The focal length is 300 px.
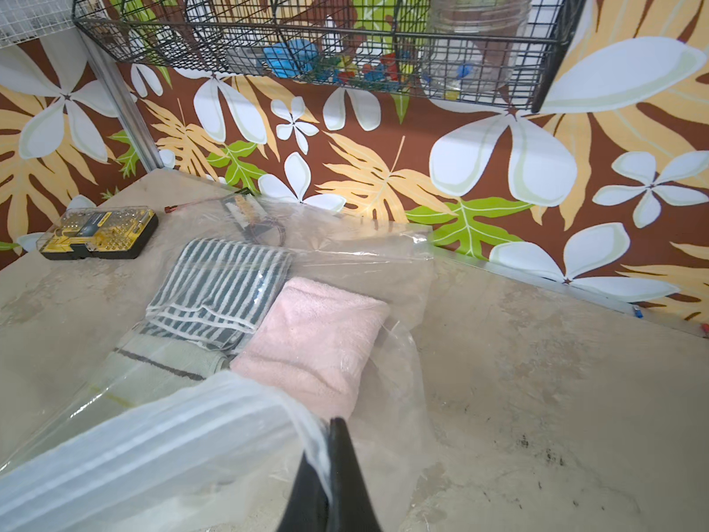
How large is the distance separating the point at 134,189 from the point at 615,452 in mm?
964

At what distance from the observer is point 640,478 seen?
33.3cm

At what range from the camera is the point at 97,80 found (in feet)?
2.05

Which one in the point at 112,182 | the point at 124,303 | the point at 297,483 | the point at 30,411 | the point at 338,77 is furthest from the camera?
the point at 112,182

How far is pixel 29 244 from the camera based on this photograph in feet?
1.93

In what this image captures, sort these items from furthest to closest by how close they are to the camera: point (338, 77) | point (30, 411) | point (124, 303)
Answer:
point (124, 303) > point (30, 411) > point (338, 77)

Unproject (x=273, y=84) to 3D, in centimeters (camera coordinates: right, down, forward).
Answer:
(-14.1, -28.9, 49.7)

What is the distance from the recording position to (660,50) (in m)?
0.31

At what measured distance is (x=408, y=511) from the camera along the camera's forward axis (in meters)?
0.31

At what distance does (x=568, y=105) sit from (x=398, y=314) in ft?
1.02

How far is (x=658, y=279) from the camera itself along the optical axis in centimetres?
45.4

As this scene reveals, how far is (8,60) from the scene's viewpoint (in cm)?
49.1

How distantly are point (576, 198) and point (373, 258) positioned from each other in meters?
0.29

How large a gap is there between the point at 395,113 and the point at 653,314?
0.47 metres

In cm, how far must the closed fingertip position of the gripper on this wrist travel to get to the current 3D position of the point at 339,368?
27.2

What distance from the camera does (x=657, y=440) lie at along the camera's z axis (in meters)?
0.35

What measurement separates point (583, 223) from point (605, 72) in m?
0.18

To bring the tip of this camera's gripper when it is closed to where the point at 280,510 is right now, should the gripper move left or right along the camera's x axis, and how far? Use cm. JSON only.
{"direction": "left", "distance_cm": 6.9}

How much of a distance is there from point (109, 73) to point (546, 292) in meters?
0.96

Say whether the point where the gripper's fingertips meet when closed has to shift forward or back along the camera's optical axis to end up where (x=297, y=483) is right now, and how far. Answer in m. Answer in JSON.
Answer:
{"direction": "back", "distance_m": 0.027}

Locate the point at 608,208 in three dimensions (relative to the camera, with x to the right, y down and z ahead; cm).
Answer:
(32.6, -7.0, 42.0)

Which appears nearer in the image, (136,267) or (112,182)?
(136,267)

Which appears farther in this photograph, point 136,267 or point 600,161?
point 136,267

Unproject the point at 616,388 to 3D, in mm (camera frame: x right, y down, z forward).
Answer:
(312, 138, 391)

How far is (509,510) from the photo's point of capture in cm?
31.0

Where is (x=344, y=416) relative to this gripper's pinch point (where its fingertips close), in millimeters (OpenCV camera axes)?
(-3, 104, 234)

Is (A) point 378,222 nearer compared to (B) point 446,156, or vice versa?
(B) point 446,156
